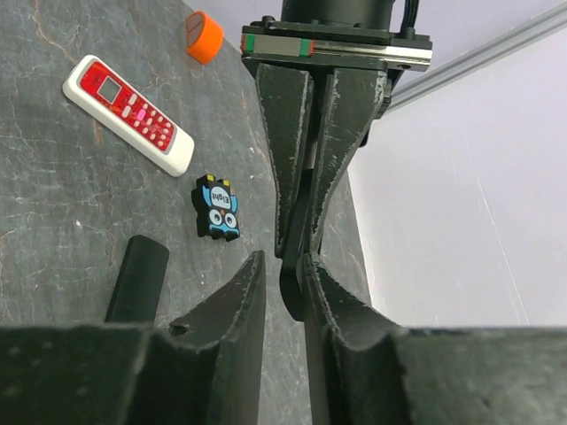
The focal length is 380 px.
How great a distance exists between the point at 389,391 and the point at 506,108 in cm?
80.1

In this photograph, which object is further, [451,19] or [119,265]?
[451,19]

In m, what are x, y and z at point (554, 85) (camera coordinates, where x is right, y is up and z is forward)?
(0.473, 0.222, 0.658)

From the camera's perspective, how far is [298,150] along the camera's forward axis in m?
0.157

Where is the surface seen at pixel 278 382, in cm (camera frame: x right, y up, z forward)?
(-0.5, -19.2, 42.9)

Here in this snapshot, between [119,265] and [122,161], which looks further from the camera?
[122,161]

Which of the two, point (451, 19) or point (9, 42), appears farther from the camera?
point (451, 19)

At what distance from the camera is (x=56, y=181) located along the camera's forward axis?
0.301 metres

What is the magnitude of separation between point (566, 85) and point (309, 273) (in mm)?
753

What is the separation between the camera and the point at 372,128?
0.869 metres

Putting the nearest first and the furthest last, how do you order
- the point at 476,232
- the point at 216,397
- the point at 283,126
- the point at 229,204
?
the point at 216,397
the point at 283,126
the point at 229,204
the point at 476,232

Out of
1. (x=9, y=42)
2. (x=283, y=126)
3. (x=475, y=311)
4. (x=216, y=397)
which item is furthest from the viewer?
(x=475, y=311)

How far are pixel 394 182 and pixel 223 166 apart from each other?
1.426 feet

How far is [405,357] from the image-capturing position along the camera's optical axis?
3.2 cm

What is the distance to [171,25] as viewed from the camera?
0.491 metres

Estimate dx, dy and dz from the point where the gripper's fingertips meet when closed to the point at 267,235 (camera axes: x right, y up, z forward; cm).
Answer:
(-2.2, -1.3, 35.7)

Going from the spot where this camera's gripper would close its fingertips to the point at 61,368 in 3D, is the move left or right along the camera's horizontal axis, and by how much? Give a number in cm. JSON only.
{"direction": "left", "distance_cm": 1.9}

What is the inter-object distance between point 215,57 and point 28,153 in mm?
330

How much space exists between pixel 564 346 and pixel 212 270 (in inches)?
15.30

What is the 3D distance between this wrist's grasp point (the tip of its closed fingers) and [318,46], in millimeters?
88

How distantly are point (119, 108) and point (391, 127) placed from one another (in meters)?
0.628

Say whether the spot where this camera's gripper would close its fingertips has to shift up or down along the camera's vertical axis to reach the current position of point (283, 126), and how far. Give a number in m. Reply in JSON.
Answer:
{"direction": "up", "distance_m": 0.053}

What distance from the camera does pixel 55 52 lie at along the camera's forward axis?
0.339m

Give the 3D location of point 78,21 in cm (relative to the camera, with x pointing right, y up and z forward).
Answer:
(-19.9, 18.6, 37.2)

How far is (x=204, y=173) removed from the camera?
44.7cm

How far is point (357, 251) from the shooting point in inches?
28.90

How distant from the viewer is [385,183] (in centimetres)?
80.2
